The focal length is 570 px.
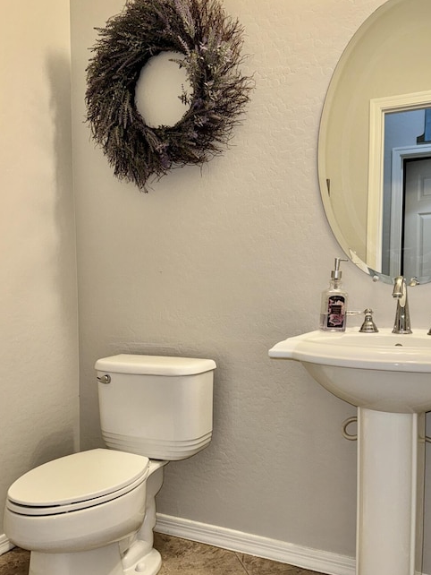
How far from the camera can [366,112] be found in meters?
1.81

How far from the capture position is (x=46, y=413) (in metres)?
2.24

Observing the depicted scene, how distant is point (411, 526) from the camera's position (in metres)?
1.44

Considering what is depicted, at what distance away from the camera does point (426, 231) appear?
1710 mm

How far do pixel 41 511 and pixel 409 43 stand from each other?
170 cm

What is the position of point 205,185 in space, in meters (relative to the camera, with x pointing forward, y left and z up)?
(2.10, 0.04, 0.37)

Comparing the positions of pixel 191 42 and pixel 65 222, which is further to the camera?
pixel 65 222

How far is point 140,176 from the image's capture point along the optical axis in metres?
2.16

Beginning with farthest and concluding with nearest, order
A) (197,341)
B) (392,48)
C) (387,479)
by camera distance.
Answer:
(197,341)
(392,48)
(387,479)

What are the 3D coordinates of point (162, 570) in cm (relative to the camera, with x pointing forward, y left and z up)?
(190, 18, -97)

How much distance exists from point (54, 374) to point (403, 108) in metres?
1.59

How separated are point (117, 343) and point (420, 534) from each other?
132 centimetres

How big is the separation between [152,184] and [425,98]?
1.00 metres

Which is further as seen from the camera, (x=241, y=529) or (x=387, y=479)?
(x=241, y=529)

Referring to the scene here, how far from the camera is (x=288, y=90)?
6.33ft

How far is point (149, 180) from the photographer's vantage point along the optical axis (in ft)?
7.25

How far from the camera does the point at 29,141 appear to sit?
7.19 ft

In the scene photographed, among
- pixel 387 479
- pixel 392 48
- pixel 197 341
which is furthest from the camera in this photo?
pixel 197 341

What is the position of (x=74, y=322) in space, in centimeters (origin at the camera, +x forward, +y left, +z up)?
(239, 59, -15)

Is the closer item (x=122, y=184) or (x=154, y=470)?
(x=154, y=470)

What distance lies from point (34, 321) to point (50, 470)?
657 millimetres

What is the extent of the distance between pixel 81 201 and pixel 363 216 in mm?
1167

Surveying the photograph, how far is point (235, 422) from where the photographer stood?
2.04 meters
